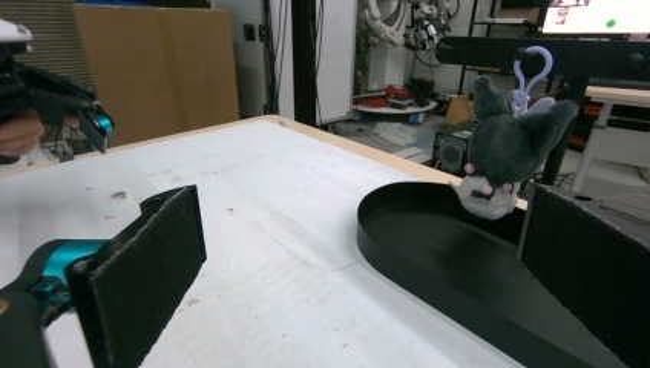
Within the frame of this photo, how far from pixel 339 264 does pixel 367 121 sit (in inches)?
106.86

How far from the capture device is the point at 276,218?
382 mm

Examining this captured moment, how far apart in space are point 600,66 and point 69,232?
505mm

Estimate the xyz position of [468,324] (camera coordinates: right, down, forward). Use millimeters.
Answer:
(106, 104, 245)

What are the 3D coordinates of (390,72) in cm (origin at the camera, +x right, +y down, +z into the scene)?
(59.2, -101.0, 304.3)

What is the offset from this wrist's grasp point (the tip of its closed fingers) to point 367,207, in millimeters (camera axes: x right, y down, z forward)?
(38, 21, 261)

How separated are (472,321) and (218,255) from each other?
229 millimetres

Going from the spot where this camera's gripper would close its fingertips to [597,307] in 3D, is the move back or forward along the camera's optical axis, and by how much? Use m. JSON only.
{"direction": "back", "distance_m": 0.045}

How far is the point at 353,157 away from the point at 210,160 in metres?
0.230

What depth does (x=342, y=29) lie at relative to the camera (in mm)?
2417

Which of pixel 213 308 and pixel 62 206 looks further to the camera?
pixel 62 206

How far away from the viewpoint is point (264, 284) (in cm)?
28.9

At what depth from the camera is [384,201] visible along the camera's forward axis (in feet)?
1.292

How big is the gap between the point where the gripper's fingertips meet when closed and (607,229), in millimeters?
67

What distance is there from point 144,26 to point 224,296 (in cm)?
183.3

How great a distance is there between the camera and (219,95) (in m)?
1.992

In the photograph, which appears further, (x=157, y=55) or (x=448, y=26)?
(x=448, y=26)

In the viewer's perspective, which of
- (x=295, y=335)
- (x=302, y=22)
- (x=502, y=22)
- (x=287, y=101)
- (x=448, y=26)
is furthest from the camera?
(x=448, y=26)

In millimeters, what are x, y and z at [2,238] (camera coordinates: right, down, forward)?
(-337, 58, 346)

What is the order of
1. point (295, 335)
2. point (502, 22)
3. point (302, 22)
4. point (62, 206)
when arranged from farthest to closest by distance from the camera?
1. point (502, 22)
2. point (302, 22)
3. point (62, 206)
4. point (295, 335)

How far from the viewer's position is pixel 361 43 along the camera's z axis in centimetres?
290.9

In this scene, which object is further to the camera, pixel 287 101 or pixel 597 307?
pixel 287 101

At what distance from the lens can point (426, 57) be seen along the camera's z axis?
10.979 ft

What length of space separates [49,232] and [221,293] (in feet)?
0.742

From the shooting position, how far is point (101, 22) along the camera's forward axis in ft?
5.140

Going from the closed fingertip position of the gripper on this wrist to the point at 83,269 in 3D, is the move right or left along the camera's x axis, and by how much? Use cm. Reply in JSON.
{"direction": "left", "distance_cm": 4.8}

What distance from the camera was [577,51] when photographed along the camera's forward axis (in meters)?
0.245
